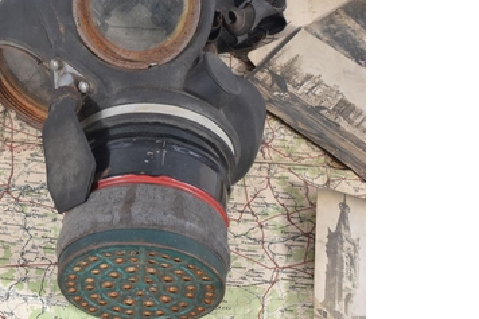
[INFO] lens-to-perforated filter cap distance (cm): 66.4
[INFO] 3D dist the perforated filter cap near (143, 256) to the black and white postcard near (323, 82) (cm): 27.0
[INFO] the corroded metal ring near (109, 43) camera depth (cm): 69.4
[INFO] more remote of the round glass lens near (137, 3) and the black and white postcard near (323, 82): black and white postcard
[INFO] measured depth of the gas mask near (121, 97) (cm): 69.4
